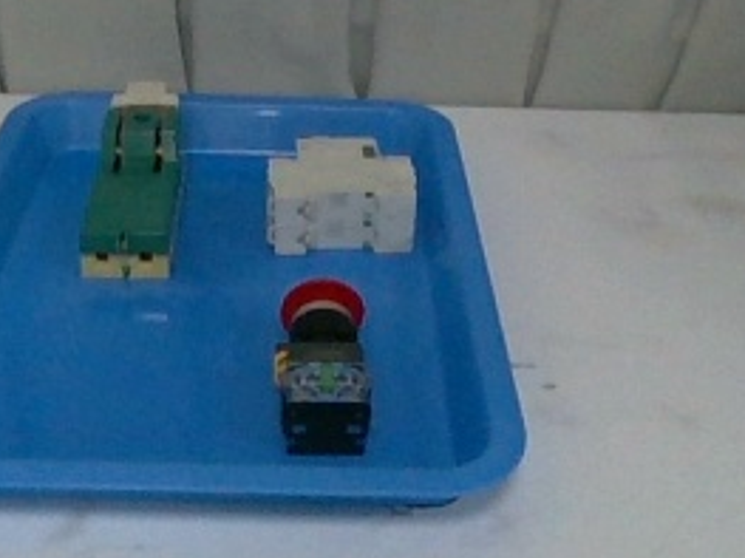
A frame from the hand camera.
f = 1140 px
Q1. Placing a thin print of this photo face down on a lightbox and looking down through the paper, which side would the blue tray at (69, 380) appear on: right or left?
A1. Right.

Q2. For the shortest reach from an image edge to the blue tray at (69, 380), should the arm enter from the left or right edge?
A2. Left.

